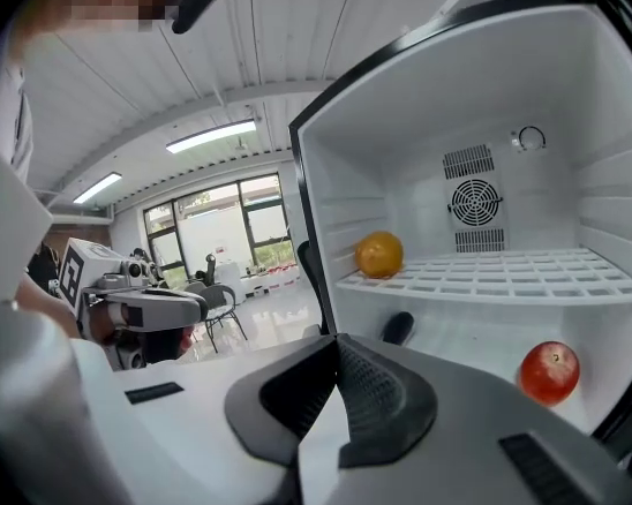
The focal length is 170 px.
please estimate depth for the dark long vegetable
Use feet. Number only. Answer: 1.0
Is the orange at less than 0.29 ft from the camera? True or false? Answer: False.
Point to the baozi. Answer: Not in this picture.
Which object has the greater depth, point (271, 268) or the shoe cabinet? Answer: Not found.
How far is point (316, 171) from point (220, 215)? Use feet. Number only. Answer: 12.9
